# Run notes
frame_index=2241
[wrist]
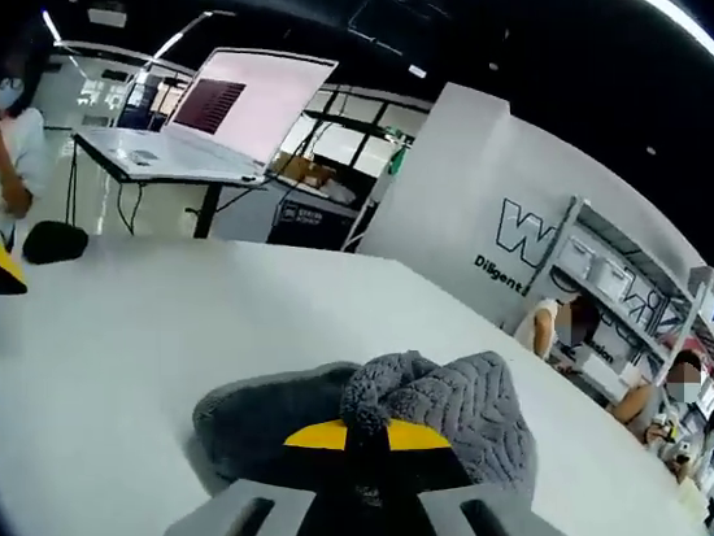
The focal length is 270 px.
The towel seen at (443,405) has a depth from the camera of 10.5 cm.
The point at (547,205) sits 233.8 cm from the camera.
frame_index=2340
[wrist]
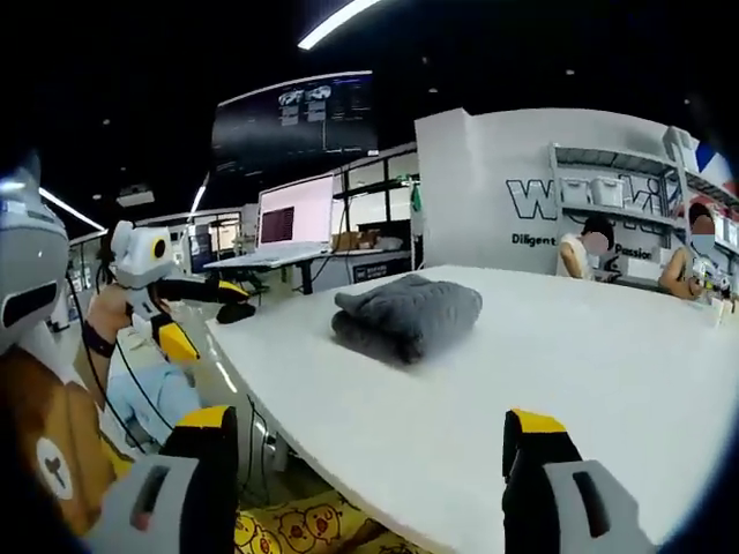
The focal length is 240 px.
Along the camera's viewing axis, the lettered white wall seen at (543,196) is 221.7 cm out.
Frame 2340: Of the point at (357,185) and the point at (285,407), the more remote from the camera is the point at (357,185).
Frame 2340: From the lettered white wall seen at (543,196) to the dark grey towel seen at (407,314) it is 304.6 cm.
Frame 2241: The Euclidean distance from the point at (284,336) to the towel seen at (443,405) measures 23.8 cm.
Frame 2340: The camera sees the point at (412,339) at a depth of 28.6 cm.
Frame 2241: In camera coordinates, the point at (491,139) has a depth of 243.2 cm.
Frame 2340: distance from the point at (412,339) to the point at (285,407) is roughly 16.5 cm
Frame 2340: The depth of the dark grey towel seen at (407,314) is 30.5 cm.
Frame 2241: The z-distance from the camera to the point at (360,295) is 55.8 cm.
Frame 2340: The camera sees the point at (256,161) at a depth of 66.3 cm.
